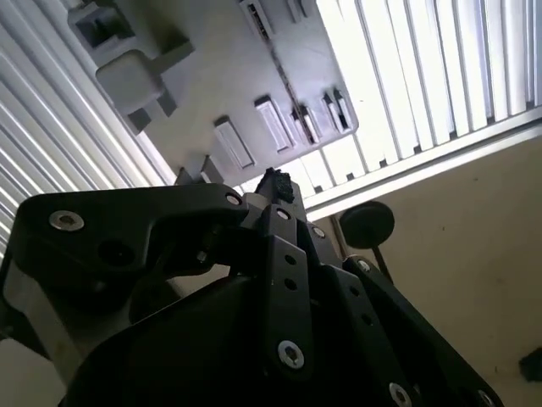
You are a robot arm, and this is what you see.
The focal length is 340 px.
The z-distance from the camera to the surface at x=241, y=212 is 11 centimetres.
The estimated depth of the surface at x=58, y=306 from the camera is 6 centimetres.
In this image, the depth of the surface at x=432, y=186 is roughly 128 centimetres.
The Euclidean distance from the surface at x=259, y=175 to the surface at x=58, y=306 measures 32 centimetres.
